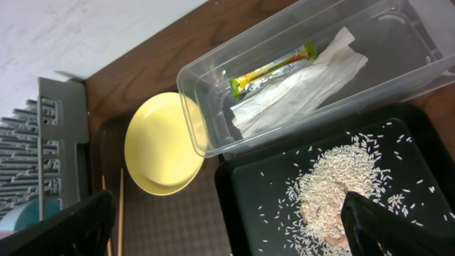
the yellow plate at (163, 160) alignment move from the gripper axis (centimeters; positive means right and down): (-11.7, 16.5)
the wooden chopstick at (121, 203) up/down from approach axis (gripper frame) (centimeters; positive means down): 25.6
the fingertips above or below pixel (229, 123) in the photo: below
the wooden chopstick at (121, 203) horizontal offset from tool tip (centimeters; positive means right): -20.9
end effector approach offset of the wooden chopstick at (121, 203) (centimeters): 27.9
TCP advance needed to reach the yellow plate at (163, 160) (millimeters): 294
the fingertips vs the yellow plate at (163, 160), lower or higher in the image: lower
